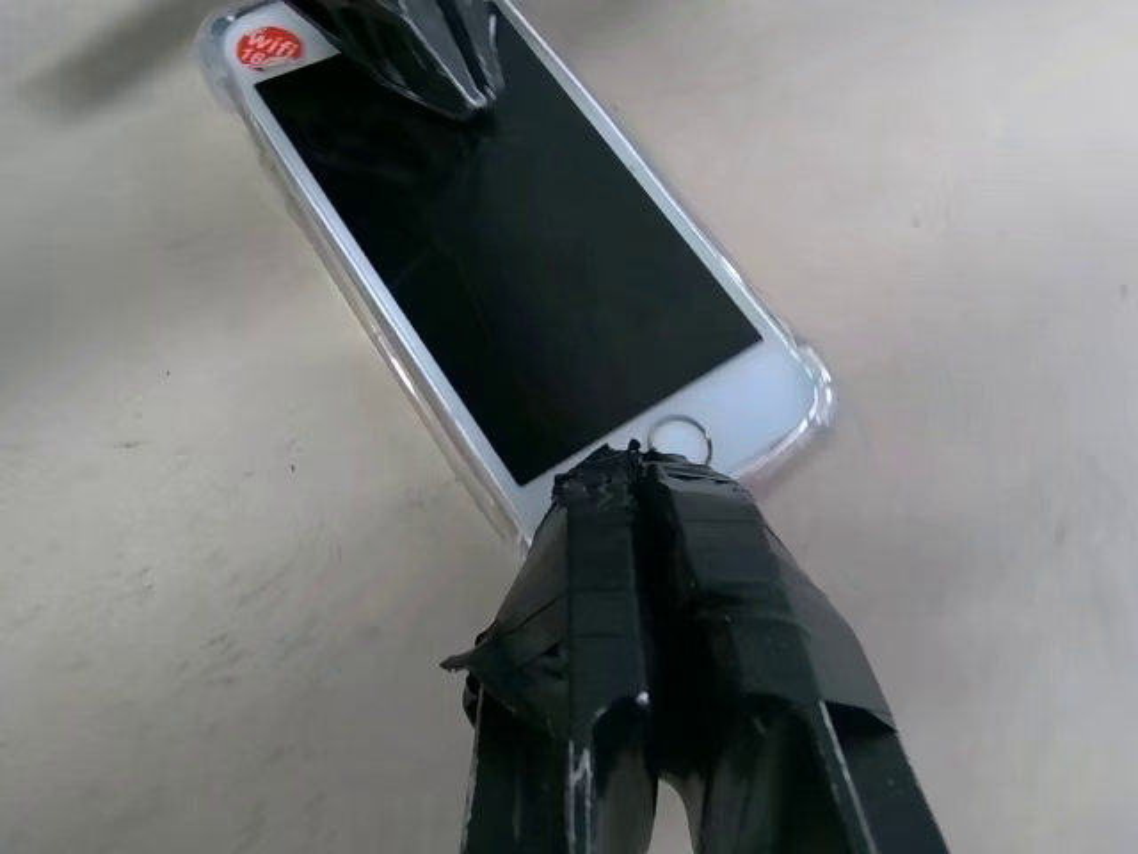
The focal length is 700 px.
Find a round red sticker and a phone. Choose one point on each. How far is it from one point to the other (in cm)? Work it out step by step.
Round red sticker: pixel (271, 45), depth ~ 13.3 cm
Phone: pixel (555, 312), depth ~ 11.6 cm
Gap in the image plane ~ 7.7 cm
Depth gap = 13.3 - 11.6 = 1.7 cm
Distance = sqrt(gap in the image plane**2 + depth gap**2) = sqrt(7.7**2 + 1.7**2) = 7.9 cm
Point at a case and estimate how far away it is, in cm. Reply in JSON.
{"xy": [468, 467], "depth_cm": 11.1}
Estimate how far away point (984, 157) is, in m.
0.14
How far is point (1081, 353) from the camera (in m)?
0.13
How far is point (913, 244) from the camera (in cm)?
13.3
